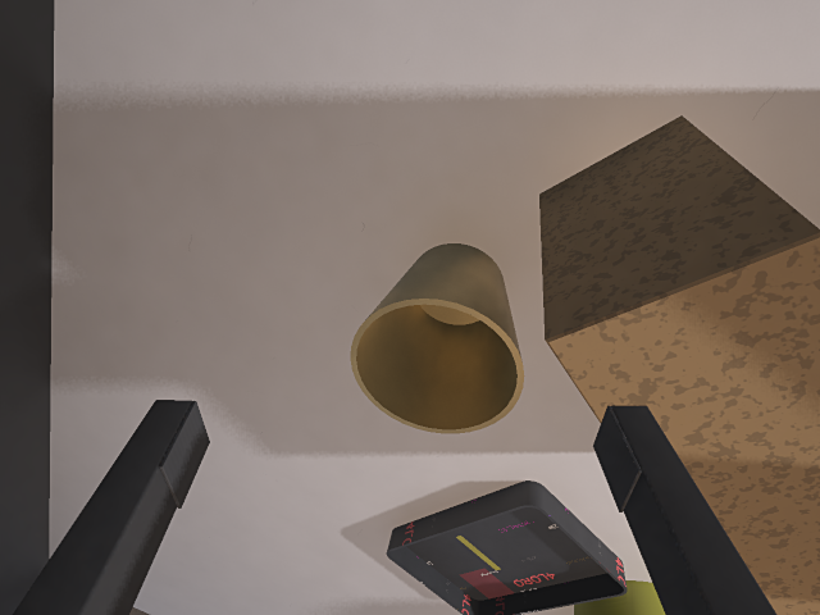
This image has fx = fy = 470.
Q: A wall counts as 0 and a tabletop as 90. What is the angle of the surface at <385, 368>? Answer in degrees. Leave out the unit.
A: 9
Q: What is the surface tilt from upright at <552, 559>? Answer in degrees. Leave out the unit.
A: 90
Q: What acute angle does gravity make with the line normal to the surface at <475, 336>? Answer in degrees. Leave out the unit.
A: 81
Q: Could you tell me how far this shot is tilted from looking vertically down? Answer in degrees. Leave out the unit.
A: 36
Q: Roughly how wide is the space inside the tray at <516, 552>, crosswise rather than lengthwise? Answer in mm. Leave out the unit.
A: 129
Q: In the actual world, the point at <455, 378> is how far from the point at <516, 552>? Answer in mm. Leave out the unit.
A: 249
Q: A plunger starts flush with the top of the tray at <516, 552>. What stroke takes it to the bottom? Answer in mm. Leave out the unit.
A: 19
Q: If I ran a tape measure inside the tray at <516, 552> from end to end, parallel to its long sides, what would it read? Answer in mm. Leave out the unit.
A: 163
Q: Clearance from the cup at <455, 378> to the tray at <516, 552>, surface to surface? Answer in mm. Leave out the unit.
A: 148
